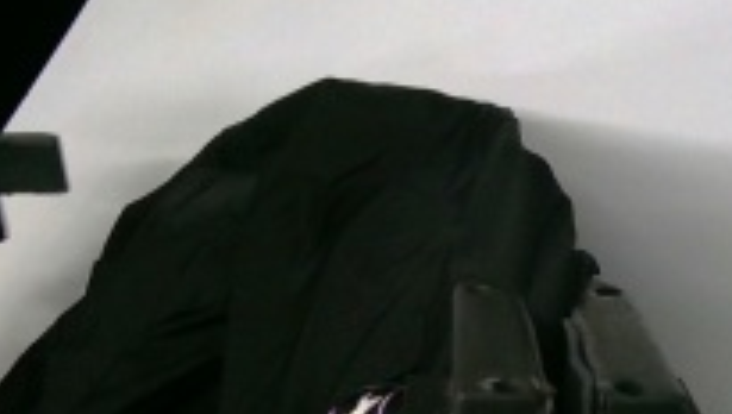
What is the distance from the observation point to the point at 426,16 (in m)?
0.300

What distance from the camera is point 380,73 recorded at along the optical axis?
0.300 m

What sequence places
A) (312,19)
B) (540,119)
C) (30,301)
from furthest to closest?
(30,301), (312,19), (540,119)

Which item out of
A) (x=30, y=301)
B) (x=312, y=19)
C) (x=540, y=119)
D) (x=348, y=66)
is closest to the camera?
(x=540, y=119)

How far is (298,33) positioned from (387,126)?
137 mm

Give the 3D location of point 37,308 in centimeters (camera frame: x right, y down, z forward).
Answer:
(-16.1, 5.1, 40.2)

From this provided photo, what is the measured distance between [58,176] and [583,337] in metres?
0.280

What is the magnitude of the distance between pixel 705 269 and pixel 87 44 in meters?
0.545

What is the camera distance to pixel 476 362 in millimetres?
85

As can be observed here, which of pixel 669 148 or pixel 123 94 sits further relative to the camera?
pixel 123 94

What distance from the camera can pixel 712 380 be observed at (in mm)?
146

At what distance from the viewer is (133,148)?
429 millimetres

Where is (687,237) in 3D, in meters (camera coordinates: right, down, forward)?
(0.072, 0.007, 0.167)

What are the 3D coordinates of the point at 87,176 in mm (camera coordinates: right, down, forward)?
(-153, -16, 456)

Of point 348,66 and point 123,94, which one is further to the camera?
point 123,94

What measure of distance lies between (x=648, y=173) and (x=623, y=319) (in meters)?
0.103

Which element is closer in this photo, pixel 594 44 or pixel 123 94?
pixel 594 44

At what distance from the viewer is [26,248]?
45.7 centimetres

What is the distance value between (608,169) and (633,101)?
21 millimetres

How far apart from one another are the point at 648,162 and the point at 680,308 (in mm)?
43

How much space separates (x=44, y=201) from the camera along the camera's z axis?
47.9cm

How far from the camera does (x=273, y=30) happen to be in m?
0.393

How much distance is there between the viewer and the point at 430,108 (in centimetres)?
24.2
